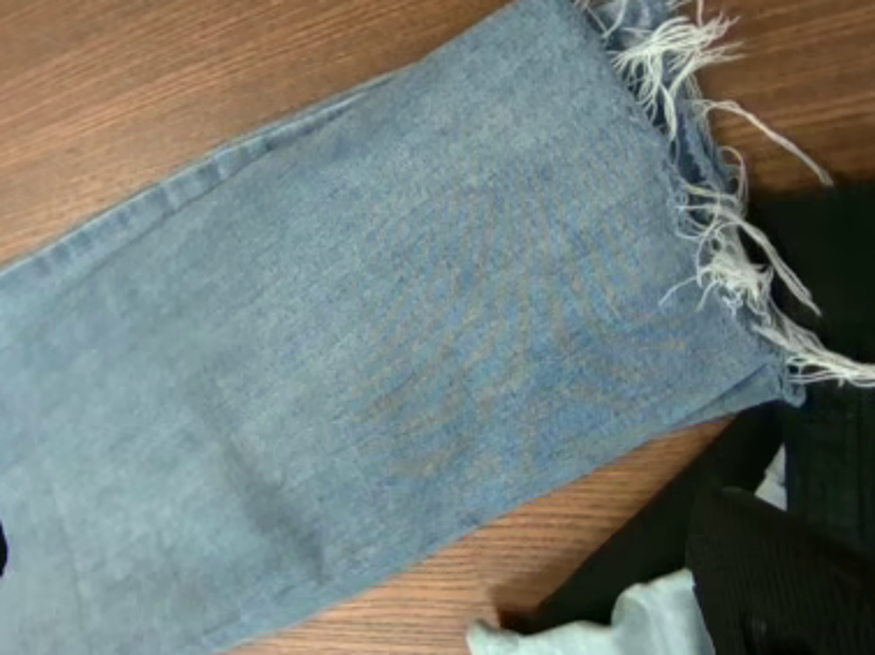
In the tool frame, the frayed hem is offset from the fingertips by 0.09 metres right, 0.03 metres up and 0.15 metres forward.
